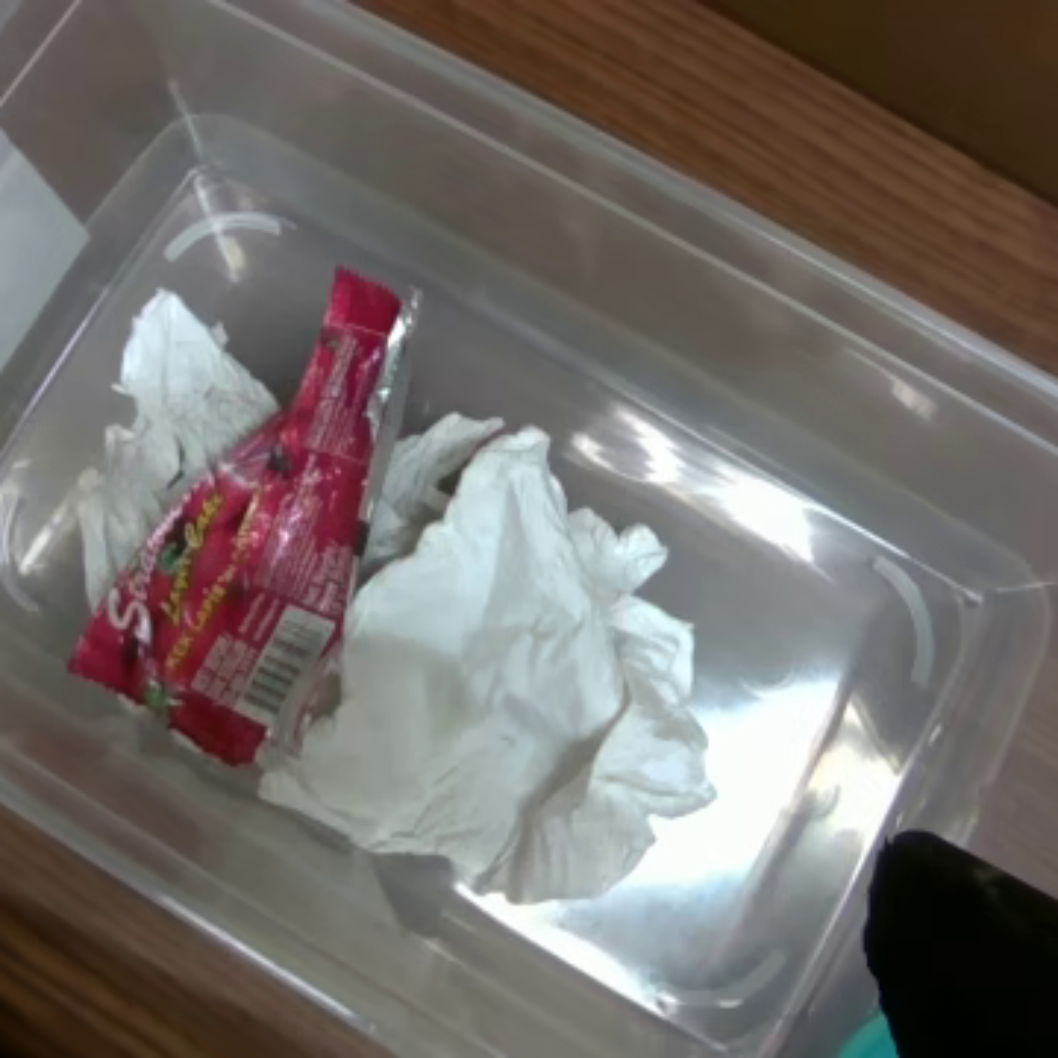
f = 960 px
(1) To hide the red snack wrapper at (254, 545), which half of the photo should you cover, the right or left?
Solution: Left.
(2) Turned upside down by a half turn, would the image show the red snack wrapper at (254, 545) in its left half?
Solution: No.
